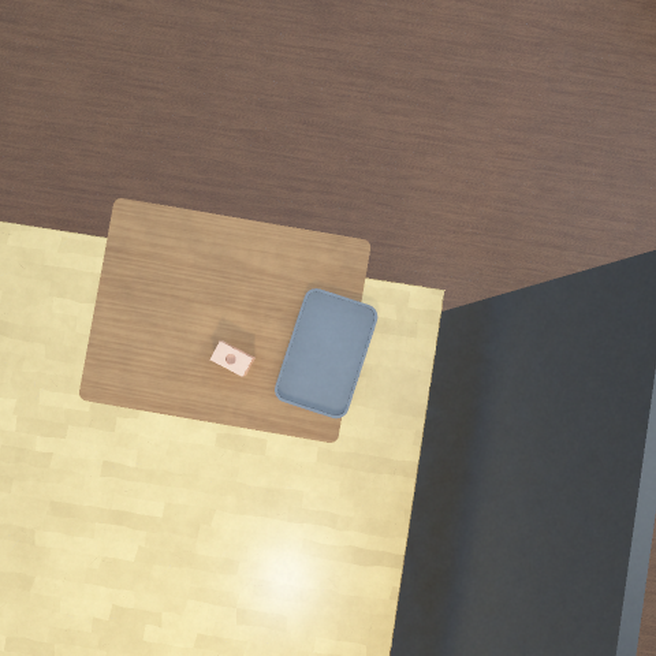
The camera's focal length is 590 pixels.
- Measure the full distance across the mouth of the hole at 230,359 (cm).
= 2.0
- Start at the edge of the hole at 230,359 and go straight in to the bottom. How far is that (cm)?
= 1.3
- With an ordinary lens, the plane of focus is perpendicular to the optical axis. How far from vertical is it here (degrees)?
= 88
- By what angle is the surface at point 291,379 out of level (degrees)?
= 0
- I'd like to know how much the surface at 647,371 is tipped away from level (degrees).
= 90
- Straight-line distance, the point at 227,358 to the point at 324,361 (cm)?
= 19.1
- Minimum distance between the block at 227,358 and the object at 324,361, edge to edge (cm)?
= 5.6
